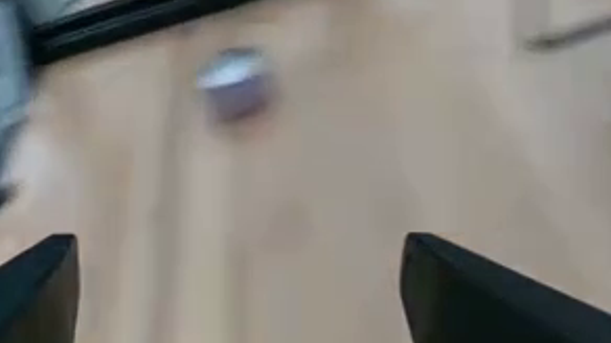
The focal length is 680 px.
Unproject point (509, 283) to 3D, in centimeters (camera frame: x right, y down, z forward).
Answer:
(2.5, 1.4, 9.2)

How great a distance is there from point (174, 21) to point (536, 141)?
1.363 feet

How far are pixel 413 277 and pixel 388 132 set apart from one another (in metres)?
0.41

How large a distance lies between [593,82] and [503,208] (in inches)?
5.15

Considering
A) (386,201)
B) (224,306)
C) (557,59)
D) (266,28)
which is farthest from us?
(266,28)

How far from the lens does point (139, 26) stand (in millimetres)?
733

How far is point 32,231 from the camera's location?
526 mm

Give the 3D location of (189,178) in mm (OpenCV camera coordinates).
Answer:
(-93, 6, 530)

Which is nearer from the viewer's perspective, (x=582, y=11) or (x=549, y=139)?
(x=549, y=139)

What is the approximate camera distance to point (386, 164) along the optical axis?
0.49 m

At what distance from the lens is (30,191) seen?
570mm

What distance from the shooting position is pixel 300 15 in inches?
26.87

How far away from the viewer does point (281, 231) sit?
467 mm

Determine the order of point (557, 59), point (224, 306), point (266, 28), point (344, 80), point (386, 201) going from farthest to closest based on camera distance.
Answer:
point (266, 28) → point (344, 80) → point (557, 59) → point (386, 201) → point (224, 306)

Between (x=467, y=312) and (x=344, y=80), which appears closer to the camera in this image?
(x=467, y=312)

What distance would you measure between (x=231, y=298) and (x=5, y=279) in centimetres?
35.8

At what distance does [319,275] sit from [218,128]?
0.19m

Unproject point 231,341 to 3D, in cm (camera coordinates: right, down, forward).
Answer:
(-4.6, 10.1, 40.6)

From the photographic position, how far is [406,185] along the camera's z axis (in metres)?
0.47

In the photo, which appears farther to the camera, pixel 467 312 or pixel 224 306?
pixel 224 306

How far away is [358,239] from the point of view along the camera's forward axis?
17.55 inches

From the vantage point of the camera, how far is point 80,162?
0.58 metres

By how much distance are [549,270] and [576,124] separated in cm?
12.4
